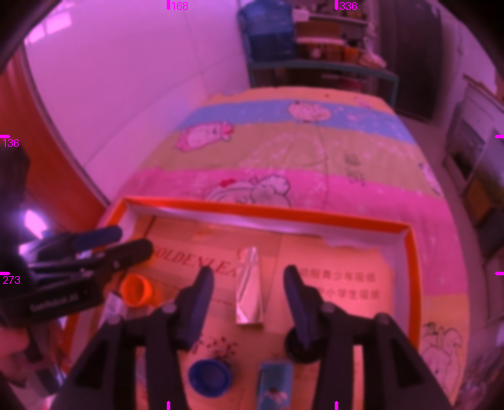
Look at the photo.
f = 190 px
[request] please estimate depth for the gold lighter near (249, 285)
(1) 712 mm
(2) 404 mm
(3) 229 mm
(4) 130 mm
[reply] (4) 130 mm
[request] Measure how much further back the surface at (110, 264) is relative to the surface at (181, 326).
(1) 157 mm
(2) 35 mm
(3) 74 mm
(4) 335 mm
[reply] (2) 35 mm
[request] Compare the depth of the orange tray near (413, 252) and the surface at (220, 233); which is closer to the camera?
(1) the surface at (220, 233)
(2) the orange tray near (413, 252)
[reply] (2) the orange tray near (413, 252)
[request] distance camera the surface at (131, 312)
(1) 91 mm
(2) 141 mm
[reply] (2) 141 mm
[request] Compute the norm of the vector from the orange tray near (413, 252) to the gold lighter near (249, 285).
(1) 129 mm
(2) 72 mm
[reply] (1) 129 mm
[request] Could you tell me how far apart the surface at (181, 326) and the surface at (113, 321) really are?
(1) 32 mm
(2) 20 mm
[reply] (1) 32 mm
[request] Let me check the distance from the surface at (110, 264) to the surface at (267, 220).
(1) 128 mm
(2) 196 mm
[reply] (1) 128 mm
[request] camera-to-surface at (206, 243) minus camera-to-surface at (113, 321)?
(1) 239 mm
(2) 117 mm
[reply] (2) 117 mm
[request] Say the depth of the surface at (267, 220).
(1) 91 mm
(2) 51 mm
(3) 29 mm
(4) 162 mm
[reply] (4) 162 mm
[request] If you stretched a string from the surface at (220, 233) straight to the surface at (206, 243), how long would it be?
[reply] 16 mm.
